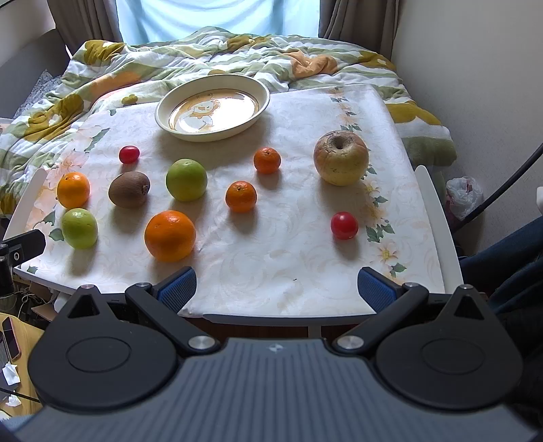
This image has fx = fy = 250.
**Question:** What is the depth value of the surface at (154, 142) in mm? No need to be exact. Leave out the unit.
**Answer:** 371

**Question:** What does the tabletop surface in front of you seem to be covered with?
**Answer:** White floral fabric or plastic

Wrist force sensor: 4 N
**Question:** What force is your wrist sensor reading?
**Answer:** The wrist force sensor is reading 4 N.

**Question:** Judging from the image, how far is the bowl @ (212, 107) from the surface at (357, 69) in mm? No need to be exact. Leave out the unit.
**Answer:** 757

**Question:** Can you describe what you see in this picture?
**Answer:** A black gripper is over a white table decorated with flowers, on which there are a shallow round bowl and scattered round fruit-like items in orange, green, red and brown, with a patterned cloth behind.

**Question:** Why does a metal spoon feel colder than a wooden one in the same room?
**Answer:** Metal conducts heat away from your hand faster than wood does, so it feels colder even at the same temperature.

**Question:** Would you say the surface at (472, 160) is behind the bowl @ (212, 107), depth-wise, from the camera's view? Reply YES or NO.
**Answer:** YES

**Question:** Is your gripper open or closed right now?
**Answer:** Open

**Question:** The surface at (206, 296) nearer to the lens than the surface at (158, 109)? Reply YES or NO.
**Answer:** YES

